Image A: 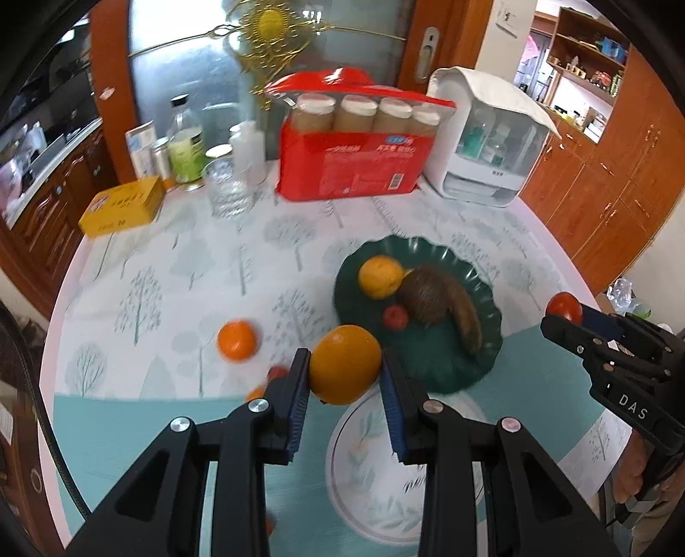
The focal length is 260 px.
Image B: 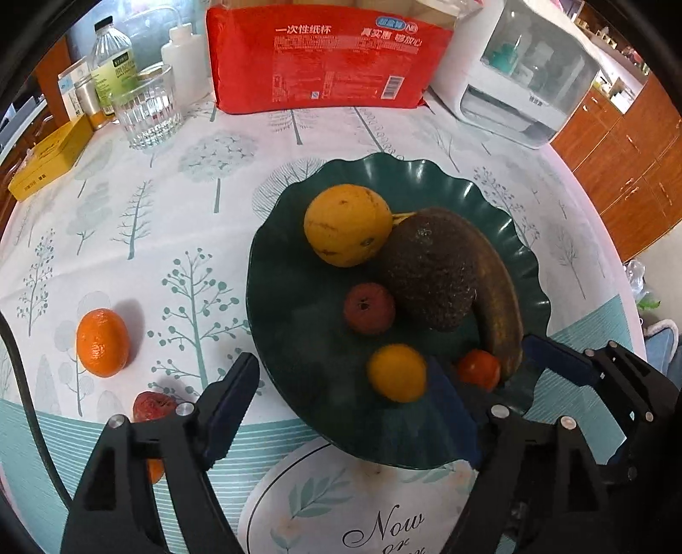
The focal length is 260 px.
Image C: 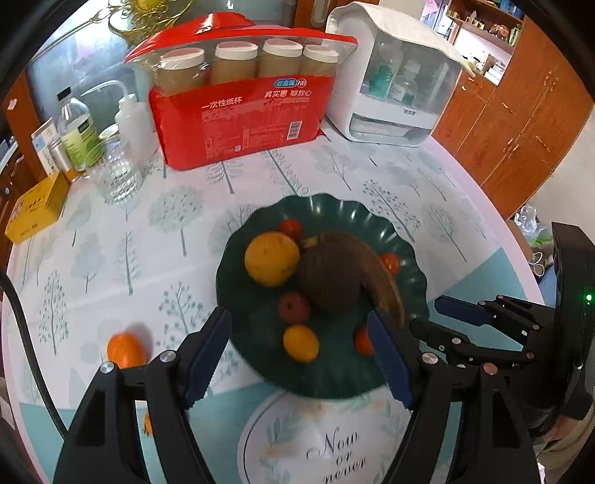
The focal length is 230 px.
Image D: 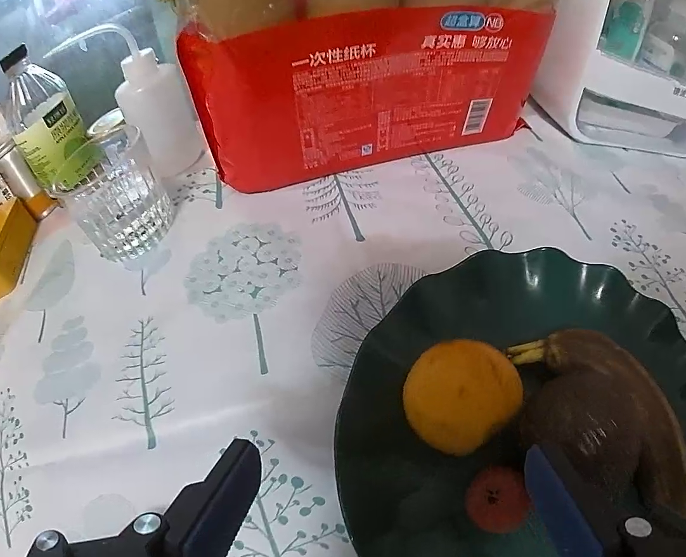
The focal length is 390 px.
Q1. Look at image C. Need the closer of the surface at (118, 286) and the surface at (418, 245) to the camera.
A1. The surface at (118, 286)

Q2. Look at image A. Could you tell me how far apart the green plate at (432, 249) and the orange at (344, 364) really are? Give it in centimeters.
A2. 33.6 cm

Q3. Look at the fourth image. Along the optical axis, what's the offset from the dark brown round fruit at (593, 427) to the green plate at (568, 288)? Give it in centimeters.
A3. 8.7 cm

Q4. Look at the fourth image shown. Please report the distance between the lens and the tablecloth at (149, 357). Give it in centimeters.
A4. 23.4 cm

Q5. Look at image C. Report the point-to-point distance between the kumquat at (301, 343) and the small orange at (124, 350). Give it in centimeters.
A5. 17.3 cm

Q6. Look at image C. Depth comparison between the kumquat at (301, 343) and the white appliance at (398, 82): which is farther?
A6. The white appliance

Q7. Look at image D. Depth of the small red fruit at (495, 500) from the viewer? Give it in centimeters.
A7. 14.0 cm

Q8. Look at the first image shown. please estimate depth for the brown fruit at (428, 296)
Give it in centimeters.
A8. 29.7 cm

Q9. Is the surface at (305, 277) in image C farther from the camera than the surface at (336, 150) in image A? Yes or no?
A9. No

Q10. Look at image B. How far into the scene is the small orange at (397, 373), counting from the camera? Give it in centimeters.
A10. 13.3 cm

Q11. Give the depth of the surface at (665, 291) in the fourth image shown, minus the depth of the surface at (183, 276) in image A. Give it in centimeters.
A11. -10.0 cm

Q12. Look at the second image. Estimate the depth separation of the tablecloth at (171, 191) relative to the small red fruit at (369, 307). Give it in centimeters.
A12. 4.7 cm

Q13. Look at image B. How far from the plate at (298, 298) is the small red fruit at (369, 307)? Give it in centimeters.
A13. 4.5 cm

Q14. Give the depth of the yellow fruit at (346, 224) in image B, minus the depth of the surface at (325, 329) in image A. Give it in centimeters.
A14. -17.4 cm

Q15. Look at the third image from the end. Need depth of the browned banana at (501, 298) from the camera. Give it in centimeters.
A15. 15.9 cm

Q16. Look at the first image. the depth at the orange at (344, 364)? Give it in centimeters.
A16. 10.2 cm

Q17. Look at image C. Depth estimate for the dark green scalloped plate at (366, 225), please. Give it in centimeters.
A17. 29.0 cm

